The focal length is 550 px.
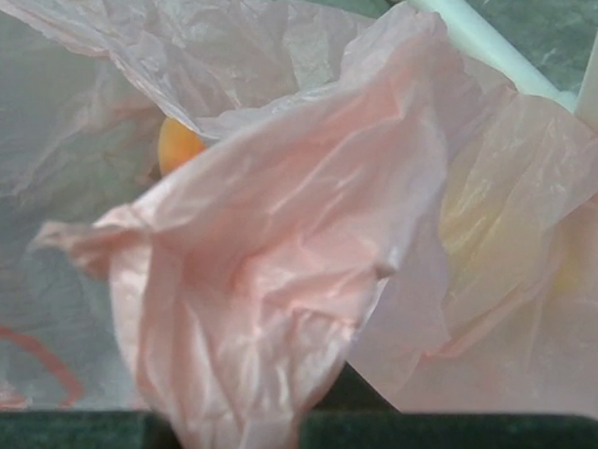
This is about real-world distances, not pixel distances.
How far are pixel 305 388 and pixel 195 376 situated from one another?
0.054 ft

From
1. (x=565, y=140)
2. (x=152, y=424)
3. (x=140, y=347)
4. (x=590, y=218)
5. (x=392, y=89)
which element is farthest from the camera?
(x=590, y=218)

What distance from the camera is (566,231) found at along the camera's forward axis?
256 millimetres

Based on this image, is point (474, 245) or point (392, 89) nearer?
point (392, 89)

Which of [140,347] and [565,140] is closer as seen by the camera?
[140,347]

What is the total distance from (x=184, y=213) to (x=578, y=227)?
222mm

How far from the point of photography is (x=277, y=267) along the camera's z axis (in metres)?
0.094

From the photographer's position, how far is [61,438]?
0.032 metres

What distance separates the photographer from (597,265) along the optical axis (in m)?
0.251

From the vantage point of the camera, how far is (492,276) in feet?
0.794

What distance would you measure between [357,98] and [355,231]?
0.025 m

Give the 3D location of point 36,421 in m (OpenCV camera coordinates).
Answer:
(-0.016, 0.012, 0.033)

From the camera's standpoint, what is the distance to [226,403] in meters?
0.079

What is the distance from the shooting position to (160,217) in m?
0.090

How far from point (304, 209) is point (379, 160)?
0.054 feet

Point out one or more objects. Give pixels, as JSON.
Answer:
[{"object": "pink film", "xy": [247, 368]}]

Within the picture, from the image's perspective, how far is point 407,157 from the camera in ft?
0.329

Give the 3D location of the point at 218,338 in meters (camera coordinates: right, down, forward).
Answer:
(-0.013, 0.018, 0.087)
